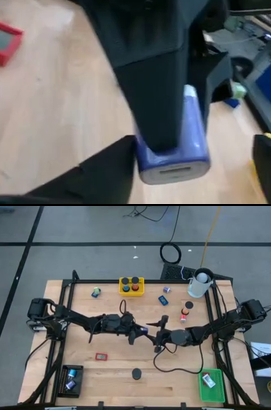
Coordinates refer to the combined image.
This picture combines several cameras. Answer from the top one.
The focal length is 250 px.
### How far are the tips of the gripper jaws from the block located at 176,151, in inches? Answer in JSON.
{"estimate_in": 0.7}

